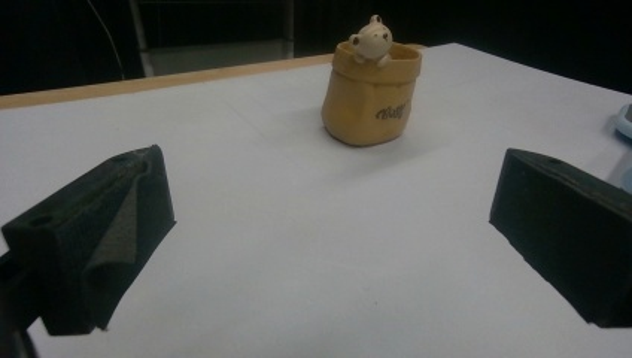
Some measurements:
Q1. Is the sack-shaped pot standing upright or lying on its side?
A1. Standing upright

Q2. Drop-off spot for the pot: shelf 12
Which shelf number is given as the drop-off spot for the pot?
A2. Shelf 12

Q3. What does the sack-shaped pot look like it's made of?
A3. Ceramic or resin, by the look of it

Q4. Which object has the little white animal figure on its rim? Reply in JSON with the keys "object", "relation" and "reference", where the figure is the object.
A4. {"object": "little white animal figure", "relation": "on the rim of", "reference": "tan pot"}

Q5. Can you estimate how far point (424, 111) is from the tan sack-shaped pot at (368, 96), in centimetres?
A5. 13.6 cm

